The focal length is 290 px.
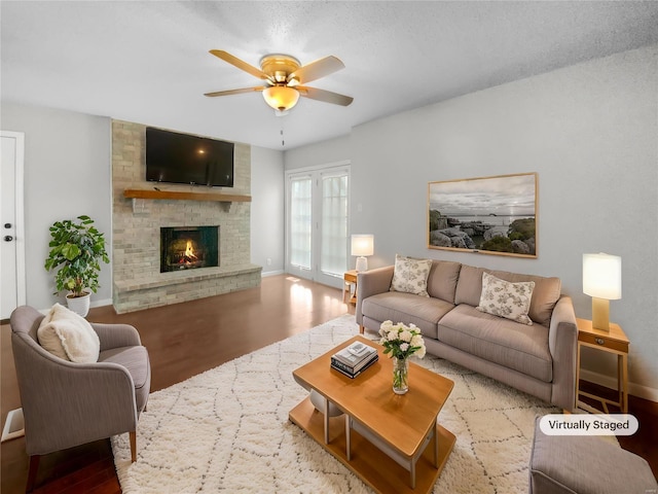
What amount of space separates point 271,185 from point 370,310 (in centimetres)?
406

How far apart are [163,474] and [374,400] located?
1205 mm

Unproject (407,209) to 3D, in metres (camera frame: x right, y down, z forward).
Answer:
(1.07, -0.51, 3.90)

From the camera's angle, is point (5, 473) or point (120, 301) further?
point (120, 301)

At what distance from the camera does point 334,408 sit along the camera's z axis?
5.87 ft

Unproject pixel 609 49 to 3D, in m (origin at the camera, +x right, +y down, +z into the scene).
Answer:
(2.27, -1.59, 2.32)

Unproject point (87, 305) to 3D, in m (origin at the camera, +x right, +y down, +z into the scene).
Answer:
(-3.19, 0.77, 3.80)

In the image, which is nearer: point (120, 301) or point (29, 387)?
point (29, 387)

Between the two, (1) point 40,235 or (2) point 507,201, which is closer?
(2) point 507,201

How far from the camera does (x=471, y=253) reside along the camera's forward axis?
333cm

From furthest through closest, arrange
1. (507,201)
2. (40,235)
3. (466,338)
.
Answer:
(40,235), (507,201), (466,338)

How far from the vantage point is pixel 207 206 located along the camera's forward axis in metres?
5.22

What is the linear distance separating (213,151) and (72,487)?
15.2 feet

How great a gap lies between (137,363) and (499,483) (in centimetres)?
221

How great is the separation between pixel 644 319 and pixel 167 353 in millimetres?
4218

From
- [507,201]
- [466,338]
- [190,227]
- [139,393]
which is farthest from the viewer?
[190,227]

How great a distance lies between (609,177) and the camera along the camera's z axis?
243 centimetres

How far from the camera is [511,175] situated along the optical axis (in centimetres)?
296

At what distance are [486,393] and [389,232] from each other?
2339mm

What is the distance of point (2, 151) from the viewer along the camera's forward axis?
3.49 meters

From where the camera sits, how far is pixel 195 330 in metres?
3.43

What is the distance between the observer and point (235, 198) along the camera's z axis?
5258mm

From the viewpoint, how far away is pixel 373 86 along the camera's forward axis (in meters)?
3.06
